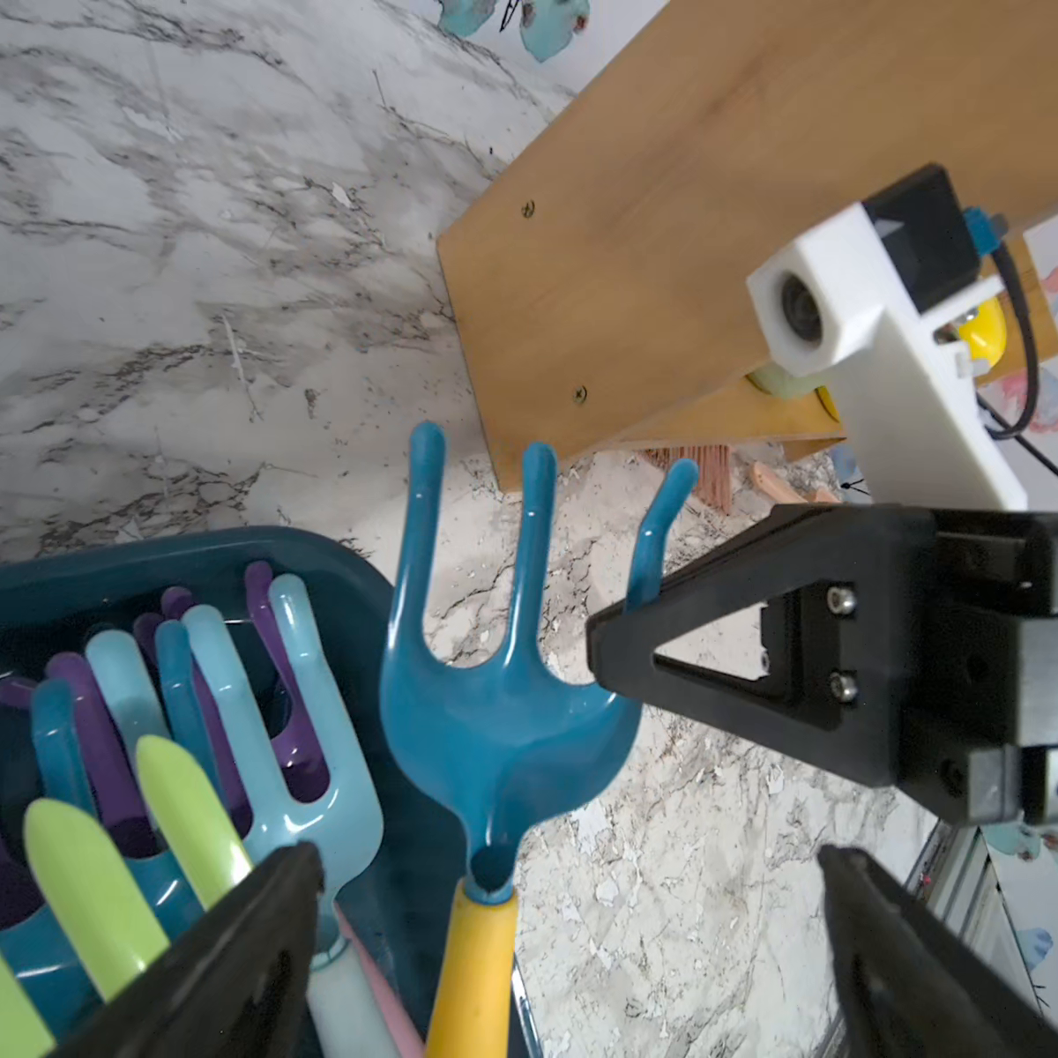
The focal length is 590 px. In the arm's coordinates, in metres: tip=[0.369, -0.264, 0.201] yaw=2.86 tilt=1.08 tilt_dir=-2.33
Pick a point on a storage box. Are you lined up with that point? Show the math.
Storage box: pixel (31, 585)
Going straight down, the gripper lands at: (251, 850)
Error right in the picture ≈ -0.082 m
Error up in the picture ≈ 0.061 m
Picture right, in the arm's axes = (cos(yaw), sin(yaw)) = (cos(2.86), sin(2.86)) = (-0.961, 0.278)
Picture up, in the arm's axes = (-sin(yaw), cos(yaw)) = (-0.278, -0.961)
Move = error right * picture right + error up * picture up = -0.082 * (-0.961, 0.278) + 0.061 * (-0.278, -0.961) = (0.062, -0.081) m
Target = tip + move = (0.369, -0.264) + (0.062, -0.081) = (0.431, -0.345) m
Length of the move = sqrt(0.062^2 + (-0.081)^2) = 0.102 m
Lined up (within 0.02 m)? 0.102 >= 0.02, so no
